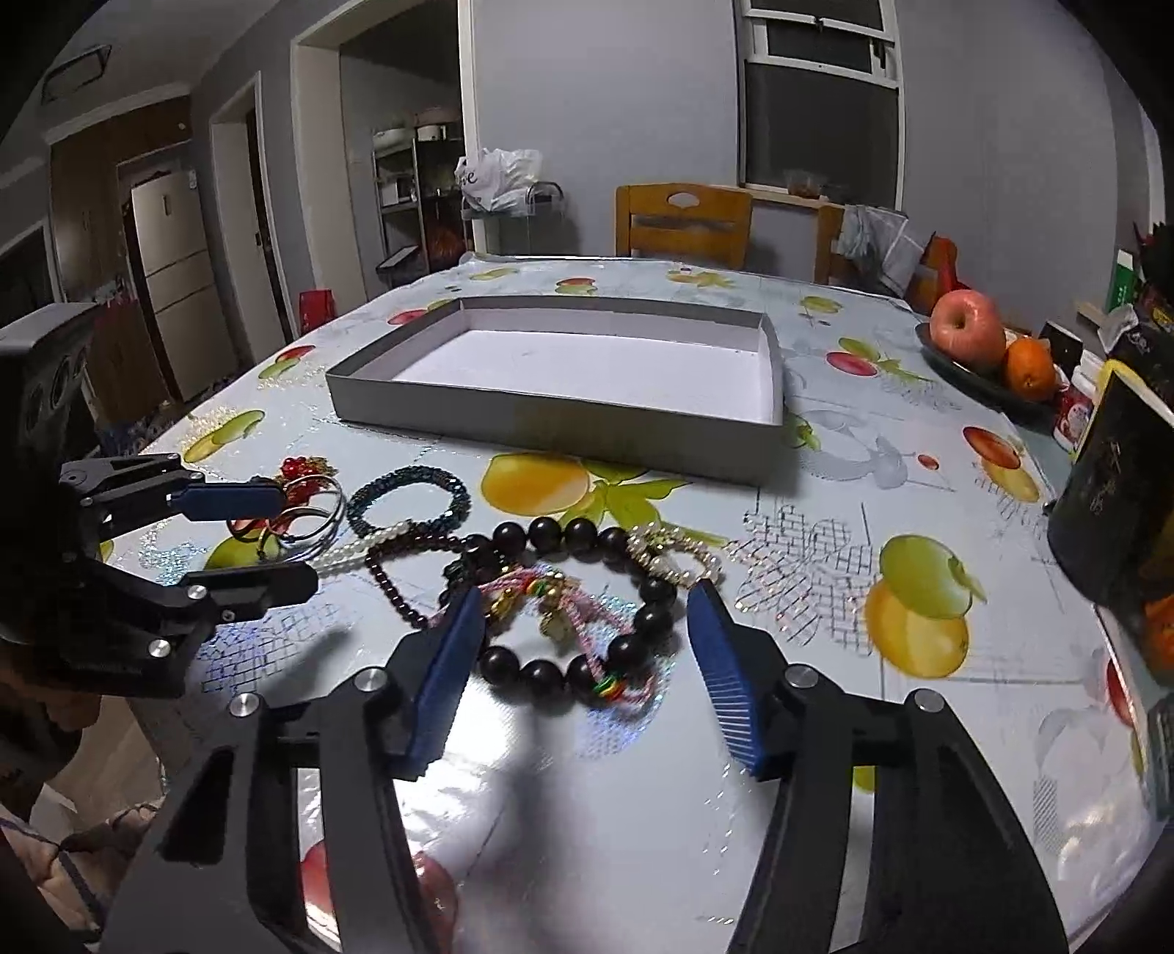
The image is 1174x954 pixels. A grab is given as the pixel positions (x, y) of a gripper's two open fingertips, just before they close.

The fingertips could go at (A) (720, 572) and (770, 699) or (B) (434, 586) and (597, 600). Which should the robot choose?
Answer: B

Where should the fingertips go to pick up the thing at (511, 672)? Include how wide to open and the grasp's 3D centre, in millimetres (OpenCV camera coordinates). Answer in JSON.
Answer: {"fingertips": [[473, 693], [599, 526]], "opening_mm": 90, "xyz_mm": [-14, 44, 163]}

